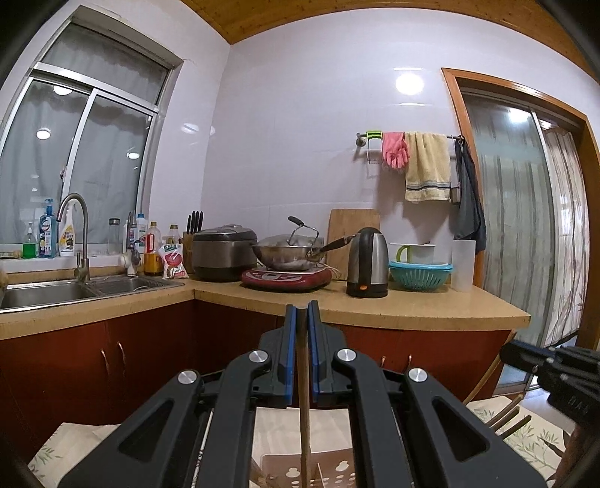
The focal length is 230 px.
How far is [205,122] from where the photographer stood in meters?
1.450

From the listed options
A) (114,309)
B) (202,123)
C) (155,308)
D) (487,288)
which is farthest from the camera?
(202,123)

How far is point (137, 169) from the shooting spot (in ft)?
3.727

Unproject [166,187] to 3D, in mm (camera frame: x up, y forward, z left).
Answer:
(408, 1214, 843)

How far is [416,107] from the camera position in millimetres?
983

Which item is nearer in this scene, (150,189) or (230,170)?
(150,189)

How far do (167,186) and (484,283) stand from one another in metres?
2.065

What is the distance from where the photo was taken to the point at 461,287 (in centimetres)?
77.5

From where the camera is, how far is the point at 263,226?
132.2 centimetres

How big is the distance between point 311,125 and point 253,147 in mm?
401

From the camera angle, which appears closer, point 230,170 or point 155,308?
point 155,308

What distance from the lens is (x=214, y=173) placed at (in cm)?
147.7

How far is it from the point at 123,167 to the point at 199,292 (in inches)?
40.46

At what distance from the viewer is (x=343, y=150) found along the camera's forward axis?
3.767 feet

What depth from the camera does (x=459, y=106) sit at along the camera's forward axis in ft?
2.839

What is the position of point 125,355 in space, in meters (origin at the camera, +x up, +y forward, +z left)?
(-0.309, 0.487, 0.529)

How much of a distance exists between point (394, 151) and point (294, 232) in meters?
0.615
